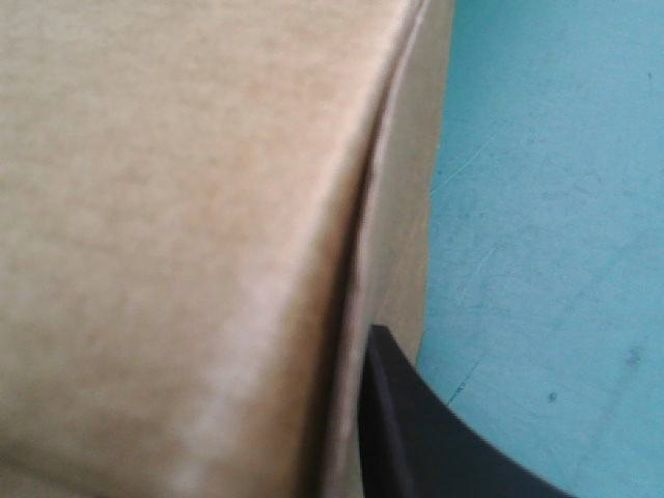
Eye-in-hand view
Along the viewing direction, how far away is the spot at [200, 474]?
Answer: 0.063 meters
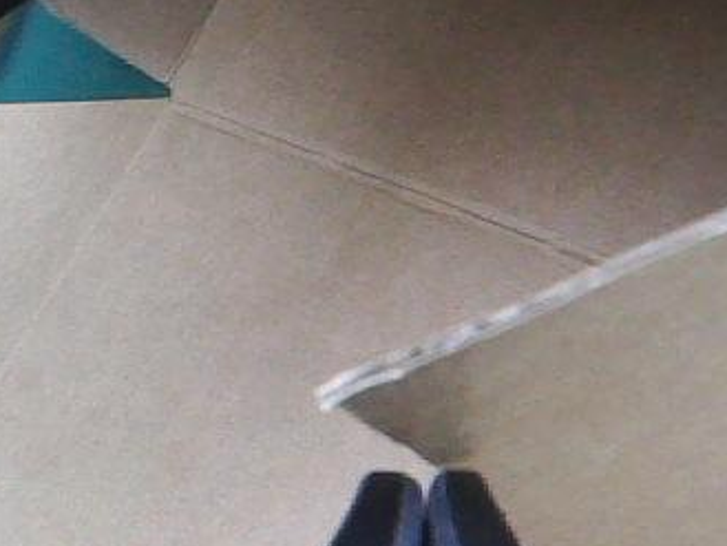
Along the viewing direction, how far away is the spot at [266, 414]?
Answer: 0.328 meters
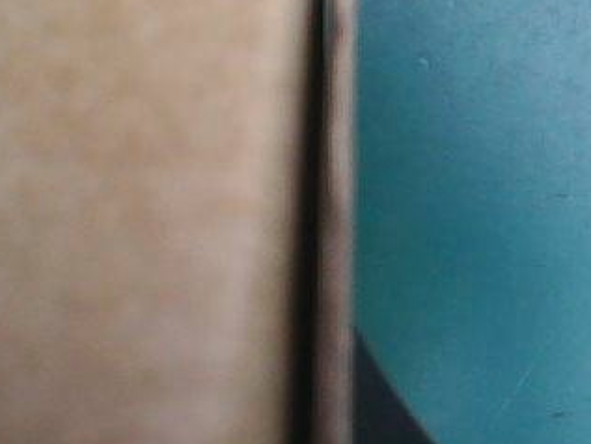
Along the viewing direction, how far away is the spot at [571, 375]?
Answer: 0.239 meters
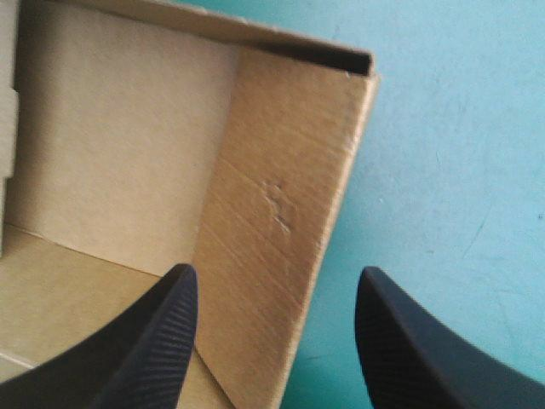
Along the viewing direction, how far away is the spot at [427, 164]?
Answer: 0.289 meters
